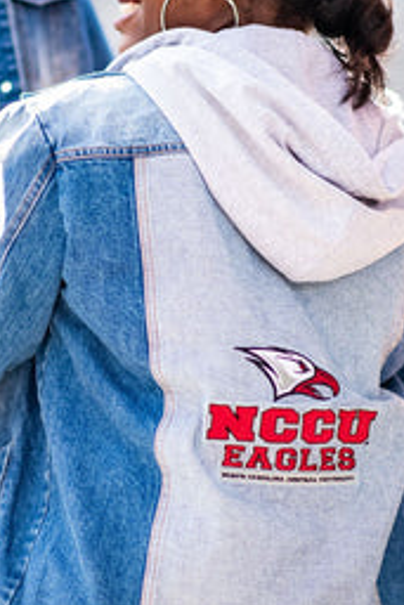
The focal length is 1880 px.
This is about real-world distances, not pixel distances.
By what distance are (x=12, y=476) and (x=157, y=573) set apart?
23cm

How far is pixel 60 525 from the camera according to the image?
223cm

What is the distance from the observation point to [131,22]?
8.10ft

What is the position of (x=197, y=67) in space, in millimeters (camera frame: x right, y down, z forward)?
(-6, -276, 2213)

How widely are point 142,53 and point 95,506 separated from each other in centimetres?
56

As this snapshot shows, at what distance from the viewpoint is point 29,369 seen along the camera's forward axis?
2335 millimetres

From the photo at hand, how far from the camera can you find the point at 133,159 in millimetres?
2193

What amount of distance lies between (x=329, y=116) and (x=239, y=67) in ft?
0.40

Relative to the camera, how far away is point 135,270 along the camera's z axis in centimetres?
218

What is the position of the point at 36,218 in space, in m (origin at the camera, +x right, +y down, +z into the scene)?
(-0.19, -0.10, 2.19)

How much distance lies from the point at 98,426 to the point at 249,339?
8.4 inches

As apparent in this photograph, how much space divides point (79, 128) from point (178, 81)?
0.13 m

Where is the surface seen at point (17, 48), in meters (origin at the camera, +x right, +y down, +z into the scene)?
(-0.31, -0.43, 3.20)

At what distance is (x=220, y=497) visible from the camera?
84.8 inches

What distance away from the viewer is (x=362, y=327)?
2.26 metres

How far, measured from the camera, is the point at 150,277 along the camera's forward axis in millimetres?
2177

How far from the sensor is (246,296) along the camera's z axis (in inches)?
86.1

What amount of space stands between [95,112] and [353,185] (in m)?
0.32
